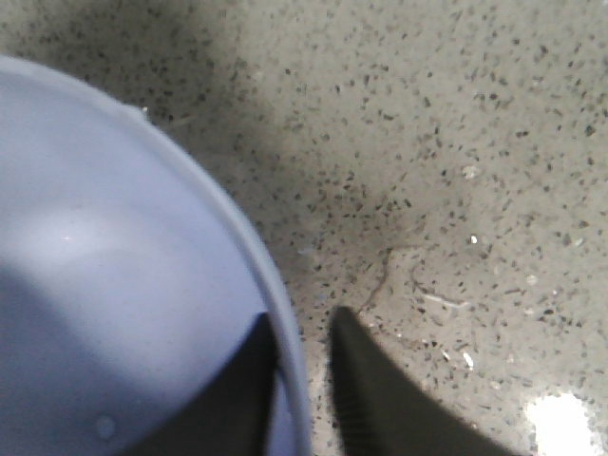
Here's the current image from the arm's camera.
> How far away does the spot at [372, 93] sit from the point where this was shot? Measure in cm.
15.6
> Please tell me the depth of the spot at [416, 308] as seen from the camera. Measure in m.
0.153
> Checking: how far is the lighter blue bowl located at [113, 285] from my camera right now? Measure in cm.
15.8
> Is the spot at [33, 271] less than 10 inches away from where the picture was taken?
Yes.
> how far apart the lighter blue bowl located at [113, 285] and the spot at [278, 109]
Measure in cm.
8.2
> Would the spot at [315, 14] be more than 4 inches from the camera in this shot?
Yes.
